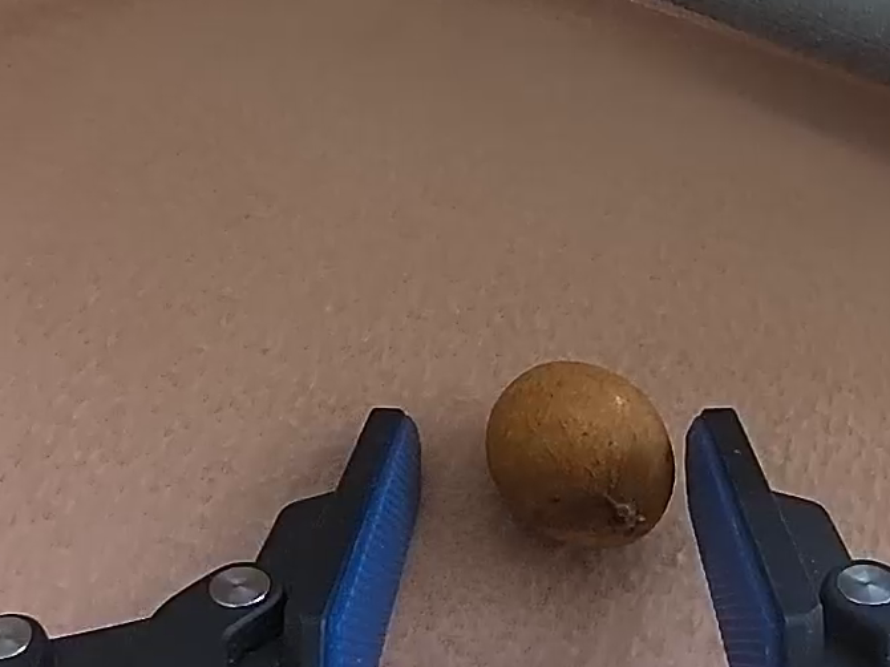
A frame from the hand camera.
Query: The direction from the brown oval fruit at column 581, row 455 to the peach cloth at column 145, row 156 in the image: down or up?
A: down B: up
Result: B: up
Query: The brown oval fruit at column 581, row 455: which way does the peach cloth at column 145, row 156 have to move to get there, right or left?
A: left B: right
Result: B: right
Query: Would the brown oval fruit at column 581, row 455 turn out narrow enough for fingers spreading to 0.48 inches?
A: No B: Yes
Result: A: No
